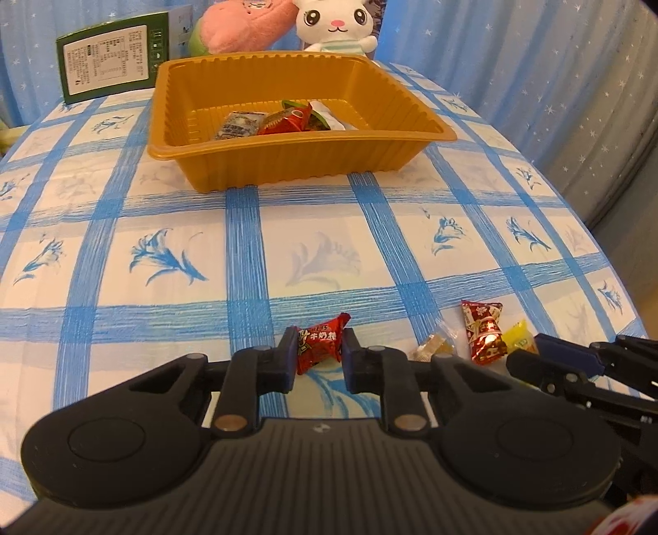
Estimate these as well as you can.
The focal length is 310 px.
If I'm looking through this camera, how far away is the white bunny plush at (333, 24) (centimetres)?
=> About 36.1 cm.
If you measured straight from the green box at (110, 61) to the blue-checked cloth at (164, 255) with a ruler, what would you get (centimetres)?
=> About 38.5 cm.
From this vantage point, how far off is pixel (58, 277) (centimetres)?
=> About 16.7 cm.
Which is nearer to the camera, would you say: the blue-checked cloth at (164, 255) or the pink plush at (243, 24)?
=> The blue-checked cloth.
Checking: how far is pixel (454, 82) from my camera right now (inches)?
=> About 26.8 in.
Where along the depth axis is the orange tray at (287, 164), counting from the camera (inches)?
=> About 9.5 in.
